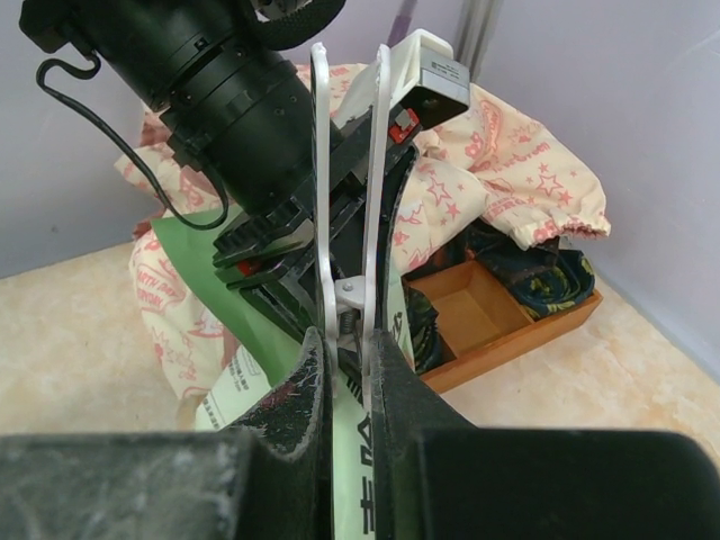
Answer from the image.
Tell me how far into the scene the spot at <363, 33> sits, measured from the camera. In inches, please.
21.5
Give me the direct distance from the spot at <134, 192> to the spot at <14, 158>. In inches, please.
4.4
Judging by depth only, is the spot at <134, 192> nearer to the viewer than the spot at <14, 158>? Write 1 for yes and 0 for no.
0
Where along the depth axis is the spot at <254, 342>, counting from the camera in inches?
9.0
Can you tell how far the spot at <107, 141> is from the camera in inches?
19.0
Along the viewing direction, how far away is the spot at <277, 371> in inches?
9.1
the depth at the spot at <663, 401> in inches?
17.5
